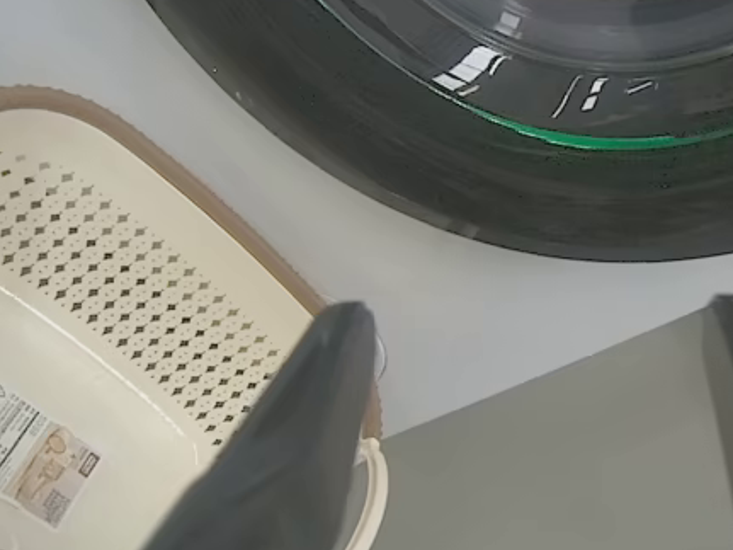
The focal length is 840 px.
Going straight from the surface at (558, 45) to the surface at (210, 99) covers 205 mm.
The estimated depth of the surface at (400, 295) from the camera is 561 mm.
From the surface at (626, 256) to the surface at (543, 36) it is 127 mm.
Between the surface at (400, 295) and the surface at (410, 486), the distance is 257 mm.
